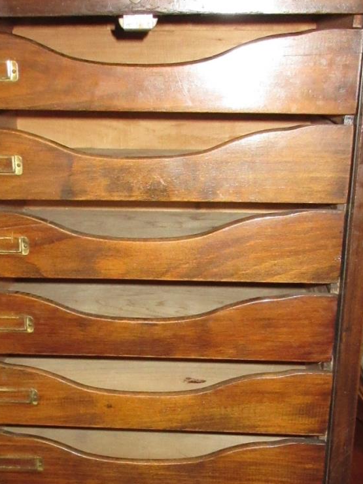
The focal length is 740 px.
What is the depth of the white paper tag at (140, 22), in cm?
76.7
